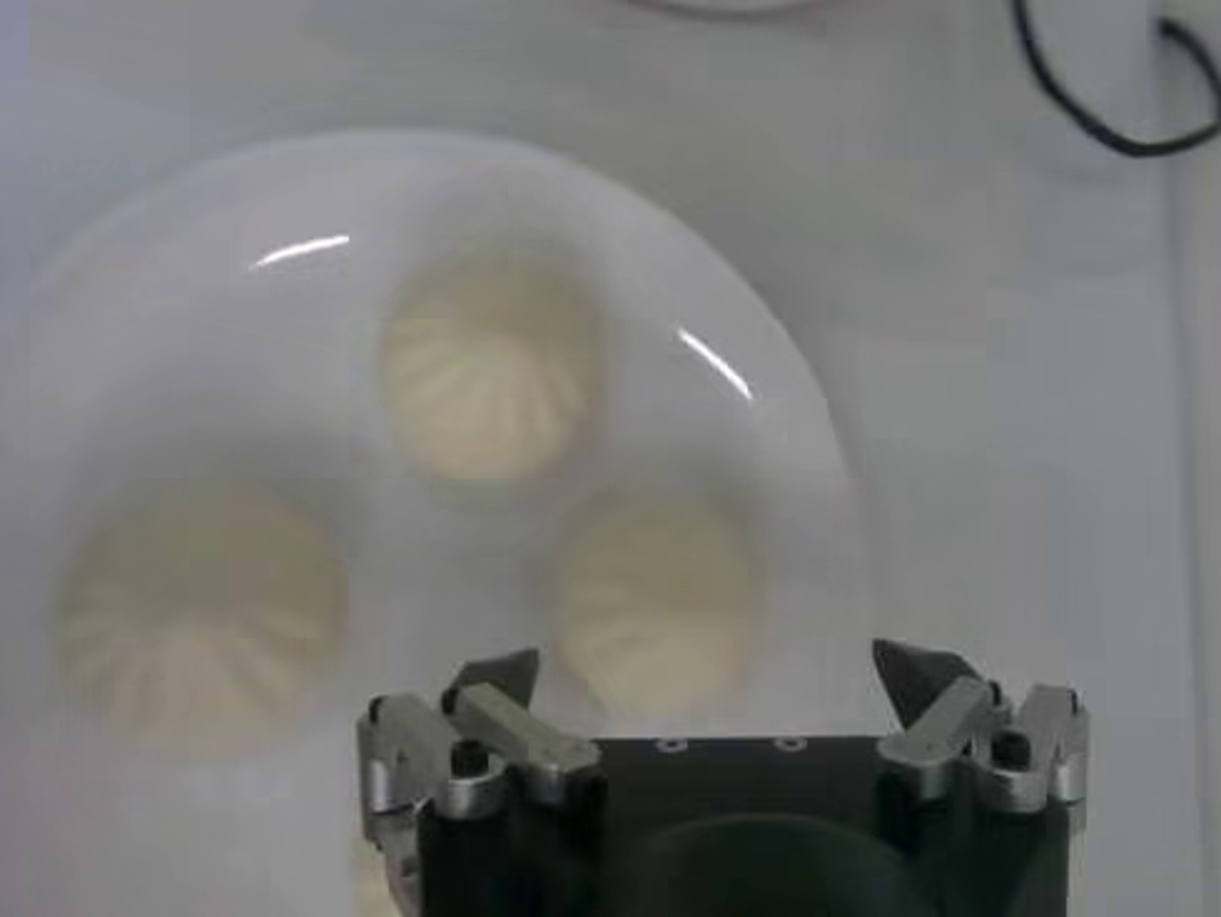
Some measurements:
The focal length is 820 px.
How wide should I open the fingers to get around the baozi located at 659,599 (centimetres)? about 8.5cm
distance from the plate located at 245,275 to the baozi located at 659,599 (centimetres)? about 19.2cm
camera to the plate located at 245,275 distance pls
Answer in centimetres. about 28.1cm
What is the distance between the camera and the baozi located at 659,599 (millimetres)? about 332mm
